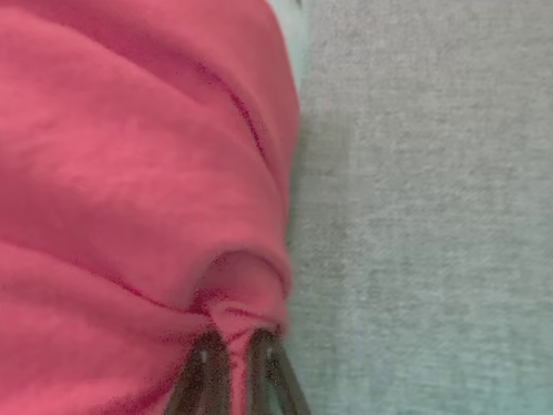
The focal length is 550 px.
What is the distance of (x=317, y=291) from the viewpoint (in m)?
0.12

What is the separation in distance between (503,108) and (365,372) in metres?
0.09

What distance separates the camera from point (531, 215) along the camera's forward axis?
0.434 ft

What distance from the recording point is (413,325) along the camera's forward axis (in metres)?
0.12

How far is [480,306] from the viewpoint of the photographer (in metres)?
0.12

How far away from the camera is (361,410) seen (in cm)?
10.3

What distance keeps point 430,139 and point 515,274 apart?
0.05 metres

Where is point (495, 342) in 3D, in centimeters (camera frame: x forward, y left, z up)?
(11.1, -4.4, -2.7)

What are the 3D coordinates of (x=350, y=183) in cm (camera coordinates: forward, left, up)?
(14.4, -1.9, 0.6)

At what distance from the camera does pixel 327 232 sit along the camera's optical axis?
134 mm

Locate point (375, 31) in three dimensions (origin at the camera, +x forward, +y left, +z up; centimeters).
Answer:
(19.2, -3.1, 5.6)

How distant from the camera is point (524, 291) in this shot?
119 millimetres

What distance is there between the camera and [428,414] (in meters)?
0.10

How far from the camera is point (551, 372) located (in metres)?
0.11
